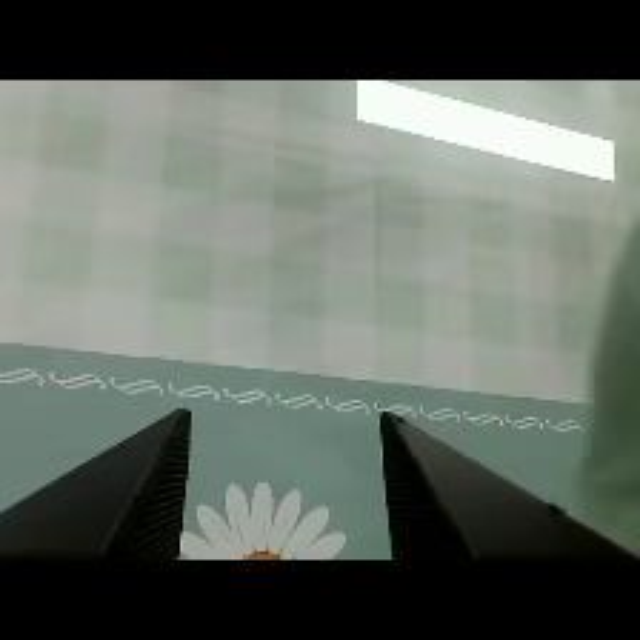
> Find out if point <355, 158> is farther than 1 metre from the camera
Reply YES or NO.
NO.
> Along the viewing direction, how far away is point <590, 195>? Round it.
Roughly 59 centimetres.
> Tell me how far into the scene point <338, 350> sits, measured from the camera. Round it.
Depth: 47 centimetres.
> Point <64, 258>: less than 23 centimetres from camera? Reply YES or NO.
NO.
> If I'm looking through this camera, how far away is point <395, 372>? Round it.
48 centimetres or so.
